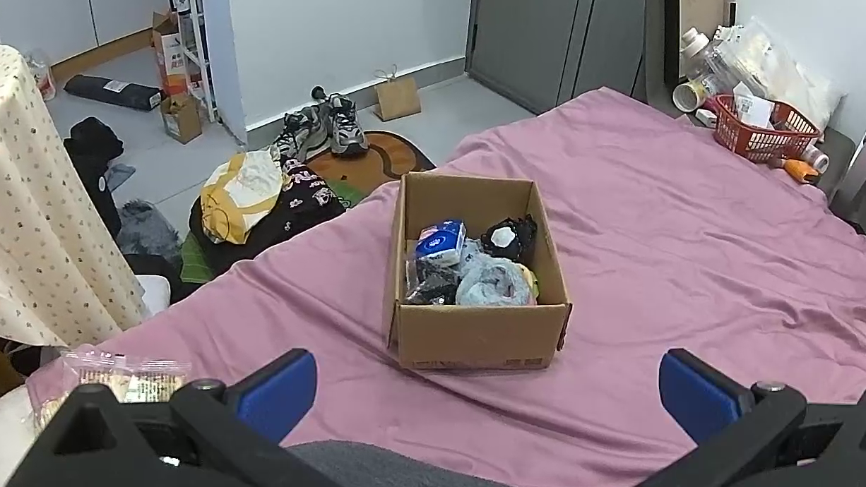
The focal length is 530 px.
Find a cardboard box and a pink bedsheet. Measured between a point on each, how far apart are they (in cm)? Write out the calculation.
Cardboard box: at (430, 335), depth ≈ 44.5 cm
Pink bedsheet: at (701, 249), depth ≈ 65.1 cm
Offset in the image plane ≈ 33.5 cm
Depth offset = 65.1 - 44.5 = 20.6 cm
Distance = √(offset in the image plane² + depth offset²) = √(33.5² + 20.6²) = 39.3 cm
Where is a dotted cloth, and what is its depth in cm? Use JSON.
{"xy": [37, 224], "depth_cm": 41.7}
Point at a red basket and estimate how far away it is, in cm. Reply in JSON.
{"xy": [760, 144], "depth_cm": 85.0}
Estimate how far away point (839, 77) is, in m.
1.020
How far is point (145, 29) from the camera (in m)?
1.908
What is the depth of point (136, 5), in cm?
181.2
